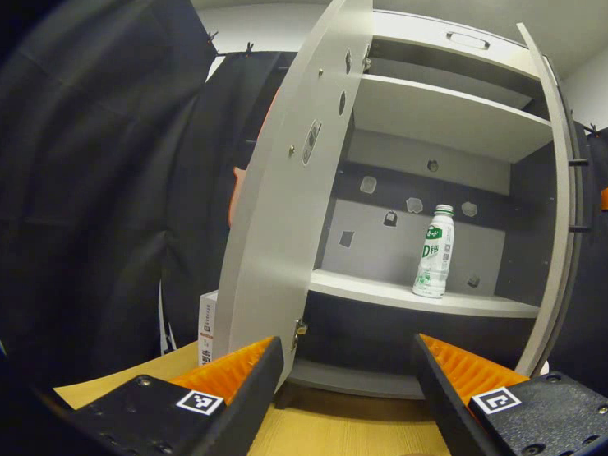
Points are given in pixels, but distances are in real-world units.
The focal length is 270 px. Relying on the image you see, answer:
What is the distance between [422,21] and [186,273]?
1121 mm

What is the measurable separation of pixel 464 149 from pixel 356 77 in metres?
0.427

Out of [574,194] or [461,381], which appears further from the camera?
[574,194]

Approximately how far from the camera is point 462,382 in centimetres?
7.9

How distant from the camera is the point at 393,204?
2.153 feet

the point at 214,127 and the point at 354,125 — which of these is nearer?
the point at 354,125

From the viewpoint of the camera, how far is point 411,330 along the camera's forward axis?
1.934 feet

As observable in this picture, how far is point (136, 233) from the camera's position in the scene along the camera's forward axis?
71.4 cm

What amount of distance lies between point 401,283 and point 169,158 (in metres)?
0.852

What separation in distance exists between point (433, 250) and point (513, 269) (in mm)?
304

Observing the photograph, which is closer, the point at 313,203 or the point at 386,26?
the point at 313,203

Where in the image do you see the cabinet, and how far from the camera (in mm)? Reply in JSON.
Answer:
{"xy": [449, 115], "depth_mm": 474}

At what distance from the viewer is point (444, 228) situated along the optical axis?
17.11 inches

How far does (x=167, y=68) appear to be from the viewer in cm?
65.2

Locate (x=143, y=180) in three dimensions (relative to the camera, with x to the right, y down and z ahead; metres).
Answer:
(-0.521, -0.159, 0.714)

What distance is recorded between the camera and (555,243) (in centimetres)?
27.1

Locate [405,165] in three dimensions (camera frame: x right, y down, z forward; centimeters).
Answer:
(27.1, -19.2, 65.3)

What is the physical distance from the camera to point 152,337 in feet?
2.415

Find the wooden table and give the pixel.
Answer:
[333, 449]
